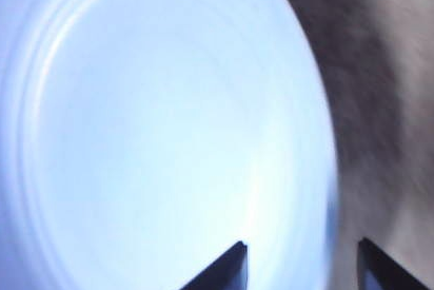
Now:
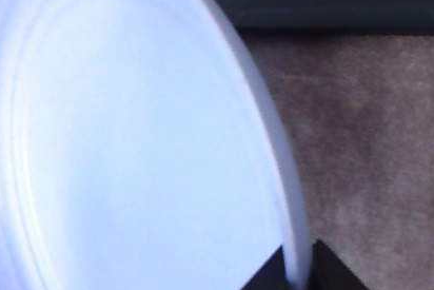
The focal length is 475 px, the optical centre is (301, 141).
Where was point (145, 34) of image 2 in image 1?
out of view
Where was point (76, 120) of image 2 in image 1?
out of view
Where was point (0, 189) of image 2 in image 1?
out of view
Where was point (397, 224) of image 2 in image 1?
[409, 217]
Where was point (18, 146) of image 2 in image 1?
out of view
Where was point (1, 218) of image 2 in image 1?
out of view
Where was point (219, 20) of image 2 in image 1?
moved
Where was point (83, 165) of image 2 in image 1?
out of view
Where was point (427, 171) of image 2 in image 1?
out of view
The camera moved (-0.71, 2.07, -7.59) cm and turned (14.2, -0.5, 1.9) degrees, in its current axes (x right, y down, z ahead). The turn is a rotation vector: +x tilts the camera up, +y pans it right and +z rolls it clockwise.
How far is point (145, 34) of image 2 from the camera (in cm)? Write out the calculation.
In image 1: out of view, so can't triangulate
Depth by eye ≈ 14.8 cm
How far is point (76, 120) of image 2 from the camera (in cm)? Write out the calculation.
In image 1: out of view, so can't triangulate
Depth by eye ≈ 19.1 cm
